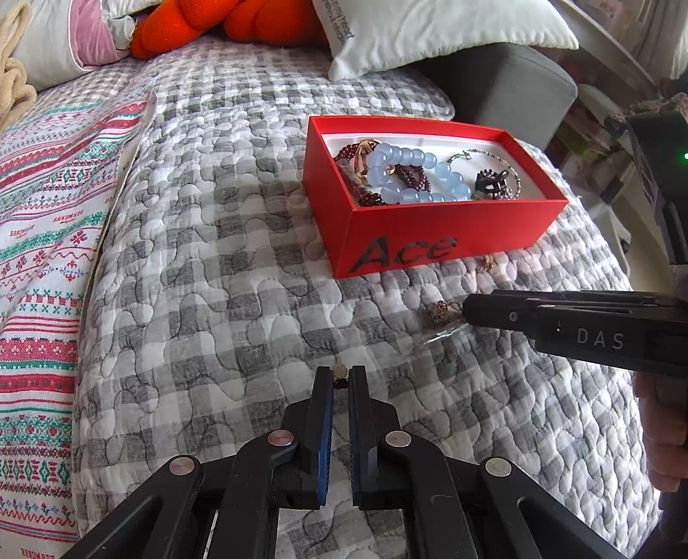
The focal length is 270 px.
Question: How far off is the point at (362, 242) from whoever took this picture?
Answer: Estimated at 6.5 inches.

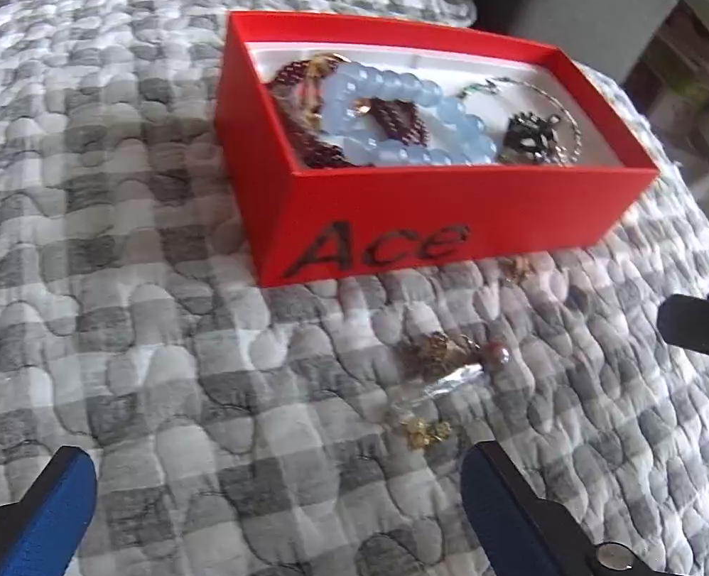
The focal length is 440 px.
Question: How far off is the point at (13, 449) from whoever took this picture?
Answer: Estimated at 4.8 inches.

